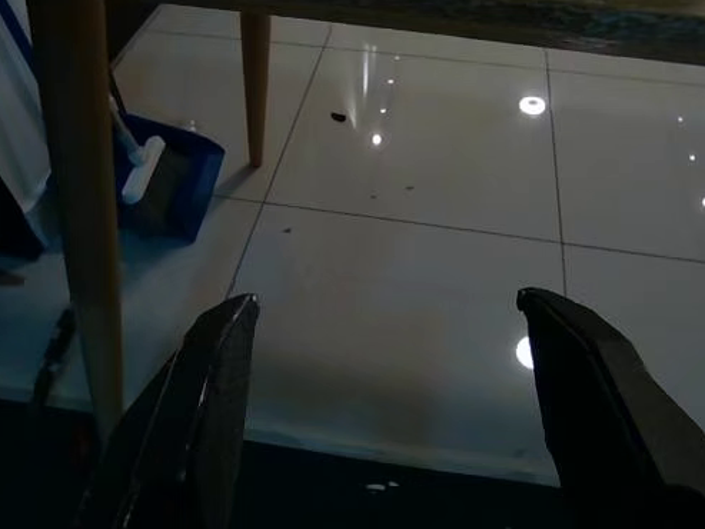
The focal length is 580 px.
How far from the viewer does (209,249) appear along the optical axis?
109.8 cm

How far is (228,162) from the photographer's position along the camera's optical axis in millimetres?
1243

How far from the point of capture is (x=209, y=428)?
77 millimetres

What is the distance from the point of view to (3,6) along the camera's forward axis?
2.839 feet

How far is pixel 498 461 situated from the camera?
2.816ft

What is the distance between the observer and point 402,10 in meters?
0.204

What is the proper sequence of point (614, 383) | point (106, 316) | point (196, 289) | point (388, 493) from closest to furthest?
1. point (614, 383)
2. point (106, 316)
3. point (388, 493)
4. point (196, 289)

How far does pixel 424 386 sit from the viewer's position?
0.928 m

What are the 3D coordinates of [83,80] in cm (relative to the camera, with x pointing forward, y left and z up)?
(41.1, 19.2, 13.1)

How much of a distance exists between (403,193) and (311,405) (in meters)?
0.481

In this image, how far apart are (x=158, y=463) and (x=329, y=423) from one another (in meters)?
0.850

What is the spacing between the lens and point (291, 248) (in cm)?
110.1

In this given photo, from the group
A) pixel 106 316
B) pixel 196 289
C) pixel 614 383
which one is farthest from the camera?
pixel 196 289

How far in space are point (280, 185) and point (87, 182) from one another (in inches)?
29.00

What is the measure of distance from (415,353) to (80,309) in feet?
1.768

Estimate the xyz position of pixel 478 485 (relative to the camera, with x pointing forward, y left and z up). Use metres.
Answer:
(0.836, -0.174, -0.305)

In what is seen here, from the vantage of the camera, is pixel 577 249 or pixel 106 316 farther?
pixel 577 249

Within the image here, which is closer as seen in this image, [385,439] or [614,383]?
[614,383]

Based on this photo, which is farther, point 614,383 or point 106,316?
point 106,316

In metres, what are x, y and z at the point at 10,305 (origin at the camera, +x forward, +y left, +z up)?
(1.013, 0.589, -0.070)

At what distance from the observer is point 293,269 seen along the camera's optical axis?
3.509 feet

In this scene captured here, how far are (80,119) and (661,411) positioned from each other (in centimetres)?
44.9

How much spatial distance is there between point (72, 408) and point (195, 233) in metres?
0.370
